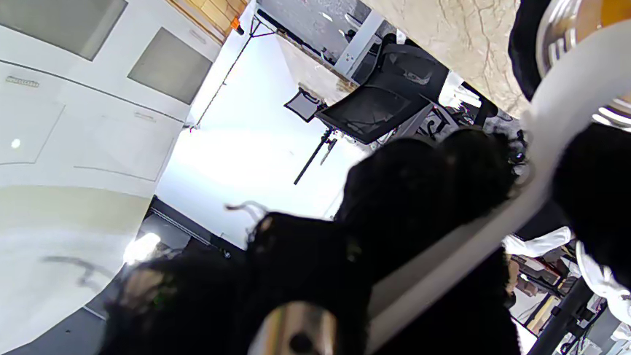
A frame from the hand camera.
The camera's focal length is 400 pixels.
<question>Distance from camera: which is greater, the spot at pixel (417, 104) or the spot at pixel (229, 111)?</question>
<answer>spot at pixel (229, 111)</answer>
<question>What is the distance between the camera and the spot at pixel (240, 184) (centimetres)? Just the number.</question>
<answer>382</answer>
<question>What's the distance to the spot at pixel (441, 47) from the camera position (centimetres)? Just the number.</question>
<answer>77</answer>
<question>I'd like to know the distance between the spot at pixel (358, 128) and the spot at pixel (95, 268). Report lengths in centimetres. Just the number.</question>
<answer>109</answer>
